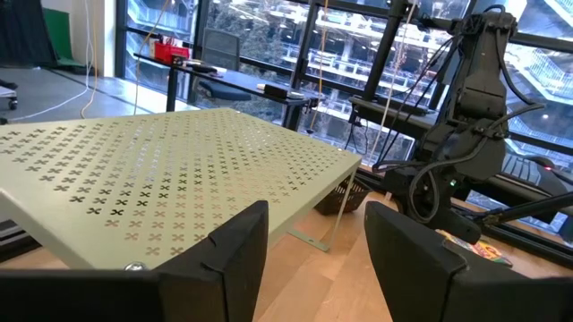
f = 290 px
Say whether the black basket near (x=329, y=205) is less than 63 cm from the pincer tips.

Yes

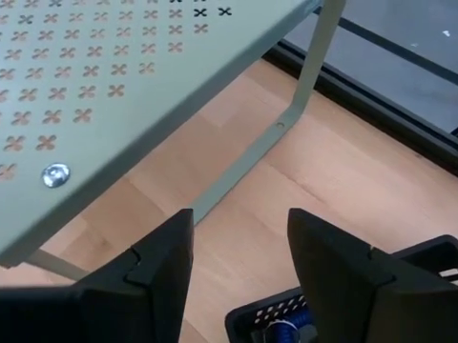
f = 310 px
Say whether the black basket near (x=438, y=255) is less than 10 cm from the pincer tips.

No

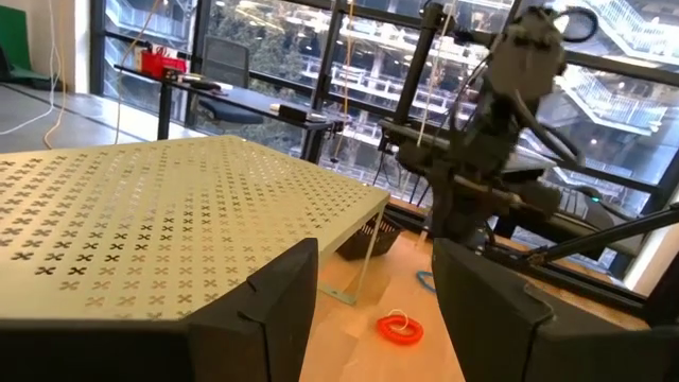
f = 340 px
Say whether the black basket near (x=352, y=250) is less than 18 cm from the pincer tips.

No

